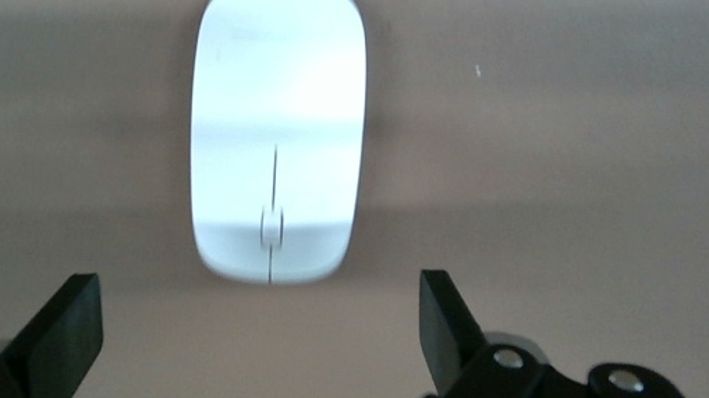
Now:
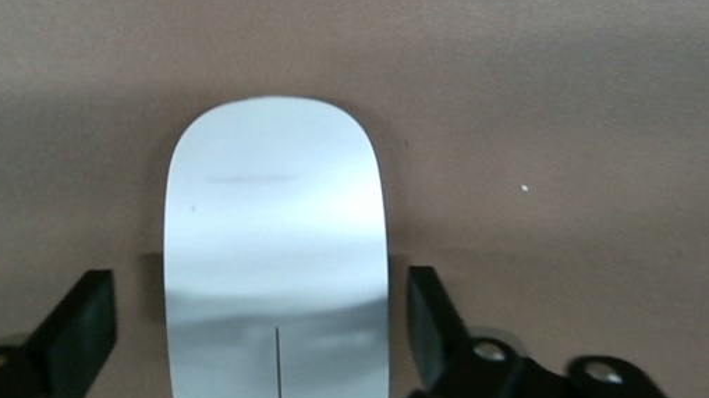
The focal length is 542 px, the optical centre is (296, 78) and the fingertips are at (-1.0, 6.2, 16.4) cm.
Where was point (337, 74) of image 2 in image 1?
out of view
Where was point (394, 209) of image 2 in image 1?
[374, 83]
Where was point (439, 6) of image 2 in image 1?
out of view
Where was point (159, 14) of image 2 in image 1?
out of view
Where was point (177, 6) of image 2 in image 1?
out of view
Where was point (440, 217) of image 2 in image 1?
[410, 94]
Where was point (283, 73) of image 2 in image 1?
out of view
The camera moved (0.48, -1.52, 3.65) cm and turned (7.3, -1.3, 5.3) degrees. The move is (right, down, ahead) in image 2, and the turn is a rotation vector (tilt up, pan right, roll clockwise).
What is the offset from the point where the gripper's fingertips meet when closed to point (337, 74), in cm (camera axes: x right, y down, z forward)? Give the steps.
Match in image 1: out of view, so can't triangulate
Depth ~ 14.8 cm
Right of the camera = (x - centre x) * depth / focal length = (337 - 296) * 14.8 / 542 = 1.1 cm
Down from the camera = (y - centre y) * depth / focal length = (74 - 78) * 14.8 / 542 = -0.1 cm
From the fingertips = (right, down, depth) - fingertips = (1.1, -0.1, 14.8) - (-1.0, 6.2, 16.4) = (2.1, -6.3, -1.6) cm
If I closed now, would that point be between the fingertips? no
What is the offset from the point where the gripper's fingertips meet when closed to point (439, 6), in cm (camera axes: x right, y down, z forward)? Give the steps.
Match in image 1: out of view, so can't triangulate
Depth ~ 14.7 cm
Right of the camera = (x - centre x) * depth / focal length = (439 - 296) * 14.7 / 542 = 3.9 cm
Down from the camera = (y - centre y) * depth / focal length = (6 - 78) * 14.7 / 542 = -2.0 cm
From the fingertips = (right, down, depth) - fingertips = (3.9, -2.0, 14.7) - (-1.0, 6.2, 16.4) = (4.9, -8.2, -1.7) cm
If I closed now, would that point be between the fingertips? no
